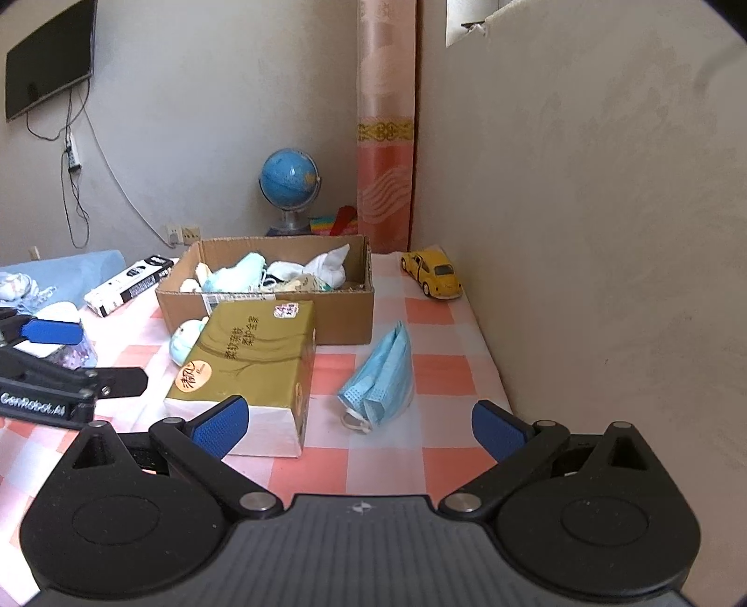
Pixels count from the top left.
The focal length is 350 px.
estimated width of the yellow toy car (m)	0.05
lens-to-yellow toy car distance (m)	0.43
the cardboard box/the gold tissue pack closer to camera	gold tissue pack
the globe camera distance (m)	1.06
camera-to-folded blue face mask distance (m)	0.25
